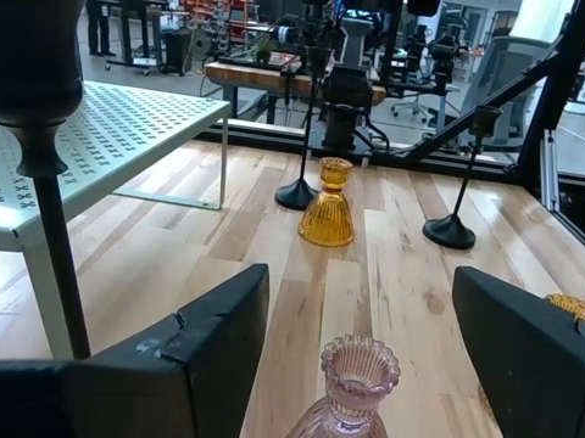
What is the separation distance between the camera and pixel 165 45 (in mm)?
3634

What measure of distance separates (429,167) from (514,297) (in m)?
0.723

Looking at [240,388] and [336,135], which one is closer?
[240,388]

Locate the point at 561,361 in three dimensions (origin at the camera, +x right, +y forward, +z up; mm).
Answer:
(45, 61, -24)

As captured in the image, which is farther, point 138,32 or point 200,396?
point 138,32

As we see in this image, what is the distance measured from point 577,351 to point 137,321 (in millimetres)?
350

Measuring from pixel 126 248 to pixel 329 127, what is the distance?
43.7 cm

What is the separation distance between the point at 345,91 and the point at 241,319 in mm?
655

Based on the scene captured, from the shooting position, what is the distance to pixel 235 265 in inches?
17.01

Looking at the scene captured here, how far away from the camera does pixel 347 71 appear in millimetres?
673

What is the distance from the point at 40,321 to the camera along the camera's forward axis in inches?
13.56

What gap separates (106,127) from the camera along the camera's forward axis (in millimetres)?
357

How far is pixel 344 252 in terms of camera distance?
1.550 feet

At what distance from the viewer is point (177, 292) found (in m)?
0.388

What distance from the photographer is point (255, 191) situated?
60.4cm

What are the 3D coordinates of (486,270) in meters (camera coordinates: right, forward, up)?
(0.237, 0.459, -0.063)

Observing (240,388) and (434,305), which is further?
(434,305)
